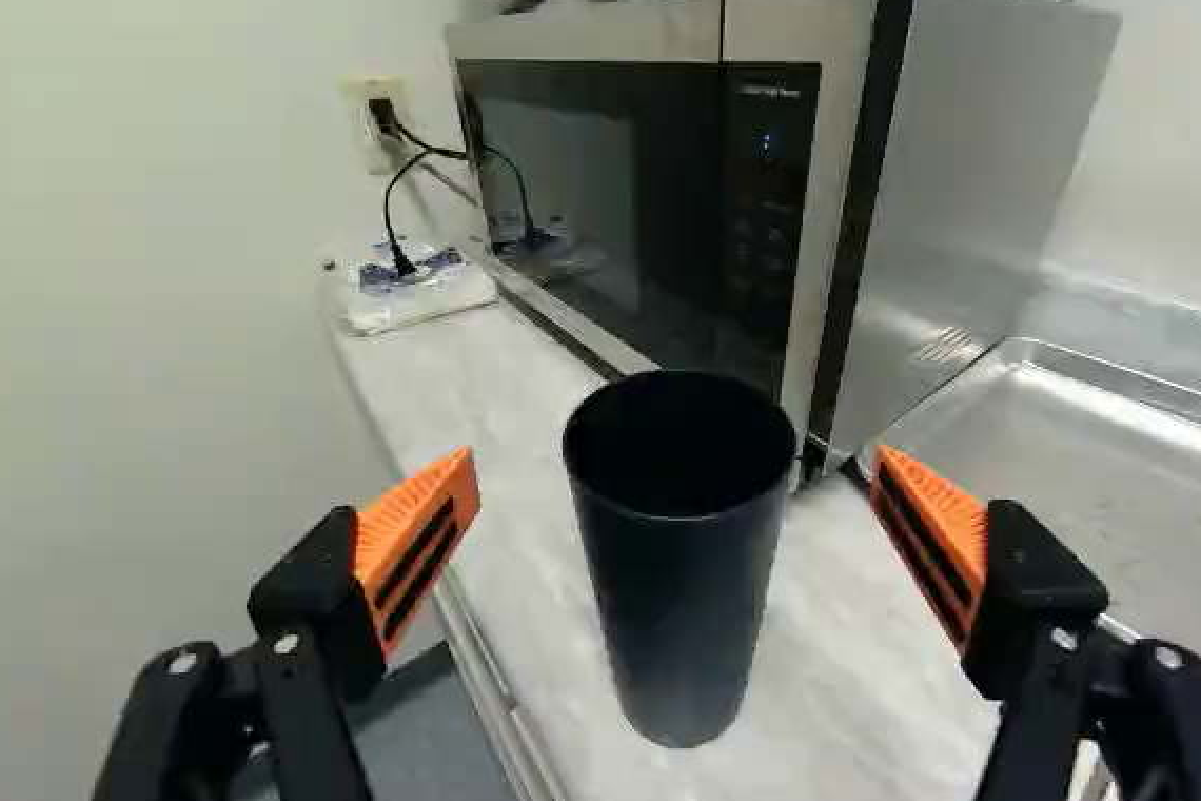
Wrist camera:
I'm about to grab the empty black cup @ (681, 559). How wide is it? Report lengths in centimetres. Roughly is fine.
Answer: about 7 centimetres
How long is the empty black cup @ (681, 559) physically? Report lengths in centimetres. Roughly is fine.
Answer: about 18 centimetres
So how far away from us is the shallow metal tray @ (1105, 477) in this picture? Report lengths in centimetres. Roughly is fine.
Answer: about 39 centimetres
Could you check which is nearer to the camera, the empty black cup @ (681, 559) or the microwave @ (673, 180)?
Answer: the empty black cup
